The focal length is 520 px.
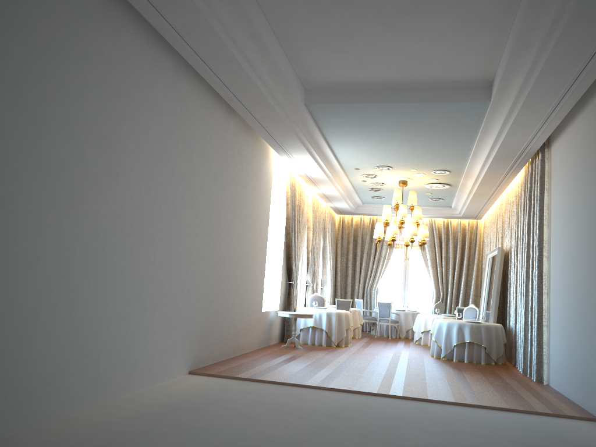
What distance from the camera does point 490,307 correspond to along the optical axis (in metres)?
12.8

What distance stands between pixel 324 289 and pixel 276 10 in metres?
12.3

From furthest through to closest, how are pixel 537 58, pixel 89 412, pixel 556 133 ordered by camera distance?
pixel 556 133 > pixel 537 58 > pixel 89 412

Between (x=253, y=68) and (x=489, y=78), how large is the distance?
3.49 m

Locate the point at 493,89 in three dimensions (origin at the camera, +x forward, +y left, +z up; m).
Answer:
(7.63, -2.89, 1.98)

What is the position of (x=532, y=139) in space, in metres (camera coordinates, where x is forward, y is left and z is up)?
(8.68, -3.95, 1.40)

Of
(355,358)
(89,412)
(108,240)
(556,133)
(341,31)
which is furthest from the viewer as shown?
(355,358)

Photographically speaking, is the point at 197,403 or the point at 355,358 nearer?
the point at 197,403

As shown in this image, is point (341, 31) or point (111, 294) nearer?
point (111, 294)

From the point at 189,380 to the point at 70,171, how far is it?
3.46 m

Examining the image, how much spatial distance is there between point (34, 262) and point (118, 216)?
130 cm

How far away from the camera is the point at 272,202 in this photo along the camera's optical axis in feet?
41.4

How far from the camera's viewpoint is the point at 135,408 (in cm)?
530

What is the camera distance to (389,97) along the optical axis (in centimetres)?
821

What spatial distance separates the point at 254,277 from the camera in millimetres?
10273

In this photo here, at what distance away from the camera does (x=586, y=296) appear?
6.89 metres

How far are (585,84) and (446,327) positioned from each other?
637 cm

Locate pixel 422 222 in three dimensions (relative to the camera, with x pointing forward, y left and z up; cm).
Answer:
(1804, -436, 3)

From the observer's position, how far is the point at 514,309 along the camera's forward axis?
1116cm

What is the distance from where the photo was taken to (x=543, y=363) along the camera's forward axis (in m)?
8.92

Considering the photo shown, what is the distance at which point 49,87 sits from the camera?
14.7ft

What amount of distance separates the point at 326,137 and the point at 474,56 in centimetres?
379

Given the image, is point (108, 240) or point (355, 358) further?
point (355, 358)
